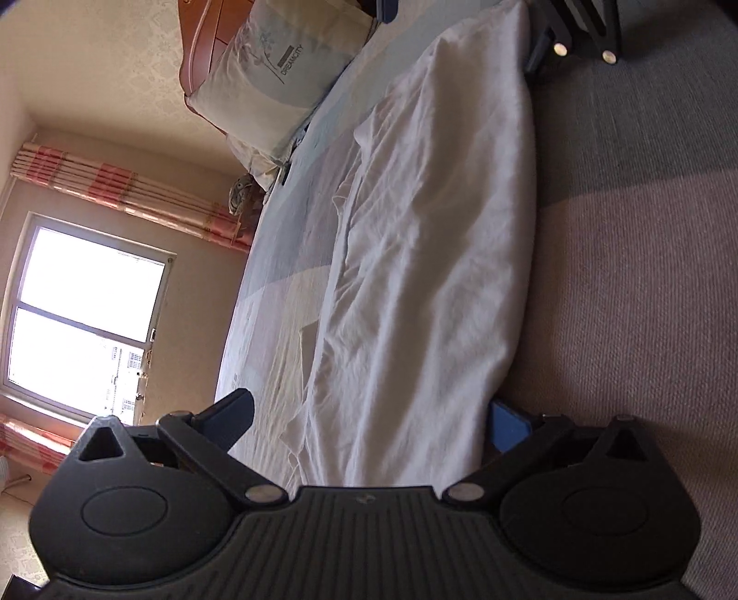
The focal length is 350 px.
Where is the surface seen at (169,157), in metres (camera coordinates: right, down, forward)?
(-1.434, -1.130, 2.036)

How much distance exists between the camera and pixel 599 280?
0.105 meters

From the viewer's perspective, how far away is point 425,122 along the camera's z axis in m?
0.216

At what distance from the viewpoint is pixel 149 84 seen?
4.063 ft

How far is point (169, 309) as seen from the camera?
212.5 centimetres

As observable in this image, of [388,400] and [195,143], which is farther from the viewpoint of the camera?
[195,143]

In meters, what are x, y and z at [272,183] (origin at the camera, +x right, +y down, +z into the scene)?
(-0.402, -0.558, 1.391)

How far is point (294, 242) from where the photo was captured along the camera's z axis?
56.1 cm

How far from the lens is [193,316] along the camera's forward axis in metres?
2.197

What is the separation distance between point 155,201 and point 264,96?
1636mm

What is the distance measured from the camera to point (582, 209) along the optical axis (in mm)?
117

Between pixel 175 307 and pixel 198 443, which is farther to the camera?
pixel 175 307

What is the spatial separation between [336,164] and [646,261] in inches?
17.70

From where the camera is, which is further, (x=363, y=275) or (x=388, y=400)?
(x=363, y=275)

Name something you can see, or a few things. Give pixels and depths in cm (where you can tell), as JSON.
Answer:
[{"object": "grey-brown woven cover", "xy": [636, 276], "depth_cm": 9.1}, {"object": "white crumpled garment", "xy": [433, 258], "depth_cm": 18.9}, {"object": "pale blue sheet", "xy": [286, 258]}, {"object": "printed pillow", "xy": [276, 78], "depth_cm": 71.1}]

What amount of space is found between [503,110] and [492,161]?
38mm

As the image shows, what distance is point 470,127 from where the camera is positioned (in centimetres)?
19.3

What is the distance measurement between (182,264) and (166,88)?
123.7 cm
